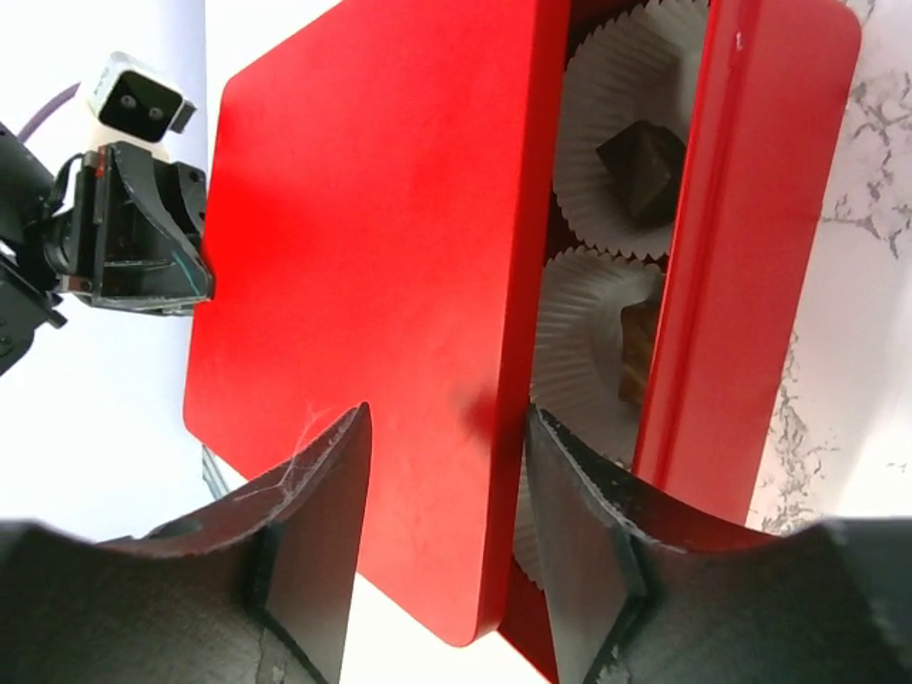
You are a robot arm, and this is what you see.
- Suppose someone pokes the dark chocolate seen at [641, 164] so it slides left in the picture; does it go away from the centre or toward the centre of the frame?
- Toward the centre.
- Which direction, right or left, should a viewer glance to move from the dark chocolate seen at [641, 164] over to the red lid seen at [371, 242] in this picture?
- Left.
